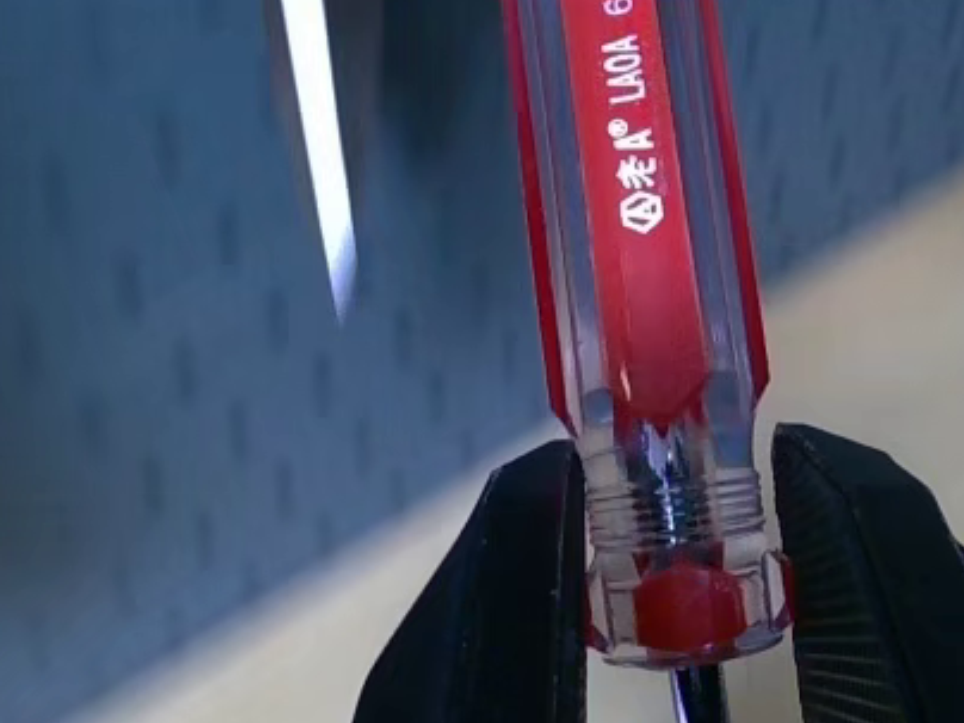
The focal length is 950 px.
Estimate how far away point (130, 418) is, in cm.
20.6
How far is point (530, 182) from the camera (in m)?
0.10
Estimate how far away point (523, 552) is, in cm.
8.1
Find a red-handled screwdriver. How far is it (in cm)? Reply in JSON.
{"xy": [633, 261], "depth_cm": 9.4}
